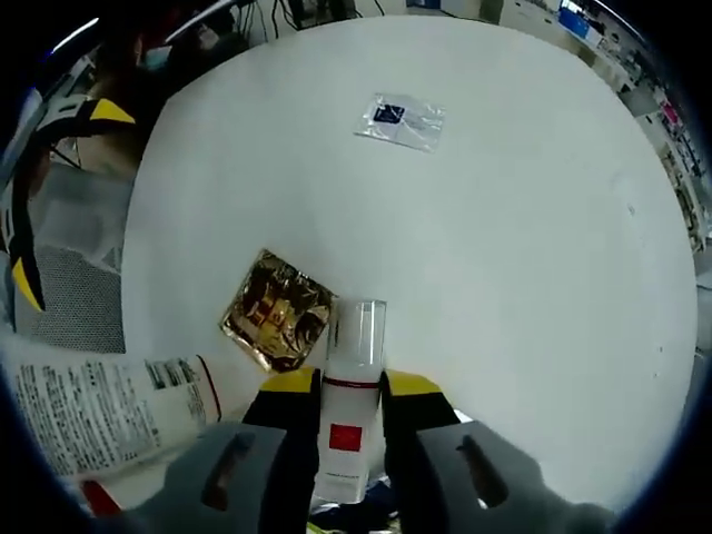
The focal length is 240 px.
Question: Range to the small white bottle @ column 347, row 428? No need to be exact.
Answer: 92mm

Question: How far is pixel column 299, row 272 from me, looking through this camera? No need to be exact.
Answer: 139mm

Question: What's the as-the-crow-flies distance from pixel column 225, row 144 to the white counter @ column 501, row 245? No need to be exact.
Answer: 246mm

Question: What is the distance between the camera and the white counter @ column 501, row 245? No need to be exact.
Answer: 128mm

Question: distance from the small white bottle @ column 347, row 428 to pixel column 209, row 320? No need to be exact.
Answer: 115mm

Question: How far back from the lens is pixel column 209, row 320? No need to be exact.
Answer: 139mm

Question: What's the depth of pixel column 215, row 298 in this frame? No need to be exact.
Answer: 142mm

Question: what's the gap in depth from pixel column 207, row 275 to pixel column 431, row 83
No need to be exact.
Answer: 22mm

